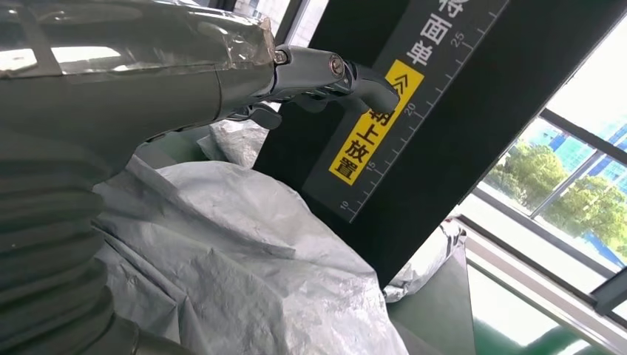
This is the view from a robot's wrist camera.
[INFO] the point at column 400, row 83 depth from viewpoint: 172 mm
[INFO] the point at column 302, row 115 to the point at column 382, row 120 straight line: 51 mm
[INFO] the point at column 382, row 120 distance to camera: 181 mm
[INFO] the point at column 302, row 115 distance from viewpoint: 201 mm
